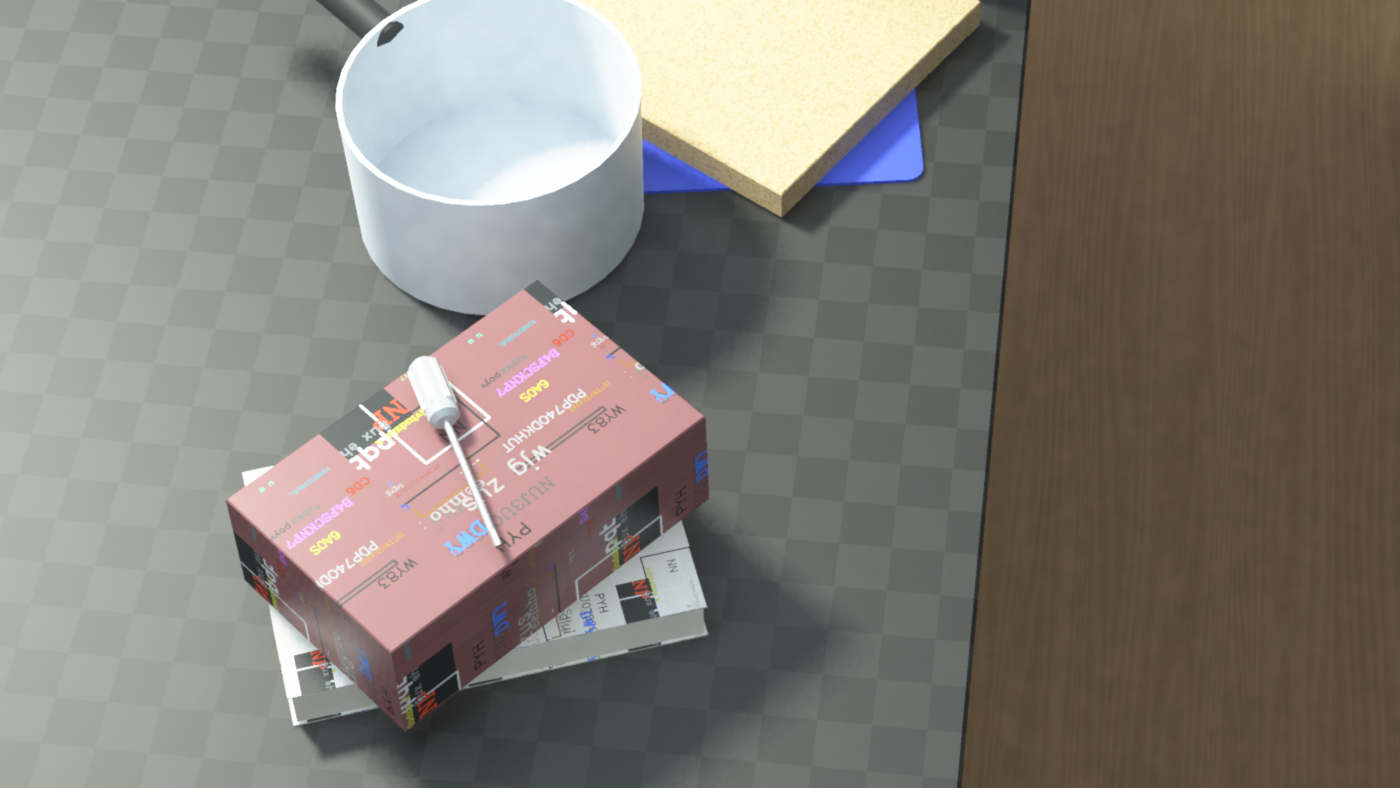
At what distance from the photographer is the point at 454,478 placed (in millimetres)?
1645

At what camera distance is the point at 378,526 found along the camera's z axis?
5.338 feet

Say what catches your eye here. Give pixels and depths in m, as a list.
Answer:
- screwdriver (444, 417): 1.653 m

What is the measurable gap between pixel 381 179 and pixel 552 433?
204 mm

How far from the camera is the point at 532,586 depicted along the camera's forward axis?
164.0cm

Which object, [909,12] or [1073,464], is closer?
[909,12]

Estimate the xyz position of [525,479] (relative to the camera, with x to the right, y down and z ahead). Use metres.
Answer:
(-0.088, 0.043, 1.643)

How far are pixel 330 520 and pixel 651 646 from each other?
0.604 feet

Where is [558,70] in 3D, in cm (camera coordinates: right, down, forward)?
(-8.3, -18.9, 190.4)

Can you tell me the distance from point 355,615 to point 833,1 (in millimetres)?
558

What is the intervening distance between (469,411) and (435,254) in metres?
0.16

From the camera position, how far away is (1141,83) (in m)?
2.90

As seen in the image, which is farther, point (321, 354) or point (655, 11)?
point (655, 11)

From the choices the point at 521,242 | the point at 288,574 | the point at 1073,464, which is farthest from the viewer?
the point at 1073,464

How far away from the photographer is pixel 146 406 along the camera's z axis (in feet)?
5.92

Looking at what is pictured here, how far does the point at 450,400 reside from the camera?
1657 mm

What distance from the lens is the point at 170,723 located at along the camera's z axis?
167.3cm

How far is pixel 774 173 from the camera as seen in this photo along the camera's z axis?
1870 millimetres
